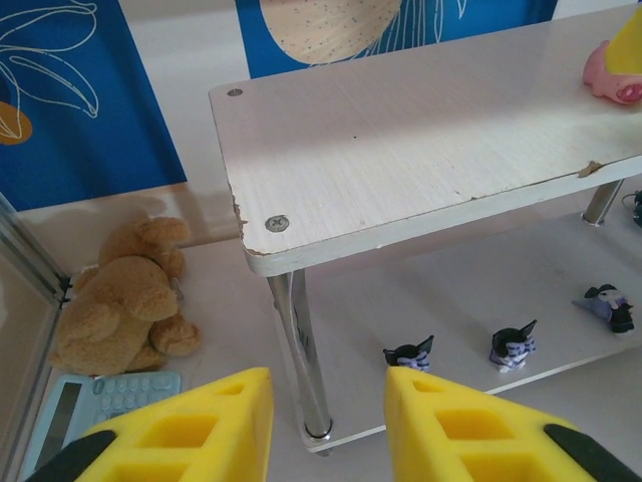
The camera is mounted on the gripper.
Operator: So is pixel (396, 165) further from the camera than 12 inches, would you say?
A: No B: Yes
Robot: A
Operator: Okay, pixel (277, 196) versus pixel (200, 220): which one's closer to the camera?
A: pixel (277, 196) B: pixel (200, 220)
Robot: A
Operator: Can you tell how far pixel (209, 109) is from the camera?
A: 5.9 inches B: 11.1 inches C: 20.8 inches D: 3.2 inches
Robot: C
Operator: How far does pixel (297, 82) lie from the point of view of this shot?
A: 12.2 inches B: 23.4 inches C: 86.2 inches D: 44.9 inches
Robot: A
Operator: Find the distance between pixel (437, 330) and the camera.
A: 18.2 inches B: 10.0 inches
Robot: A
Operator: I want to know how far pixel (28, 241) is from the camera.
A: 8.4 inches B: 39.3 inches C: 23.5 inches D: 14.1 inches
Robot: C
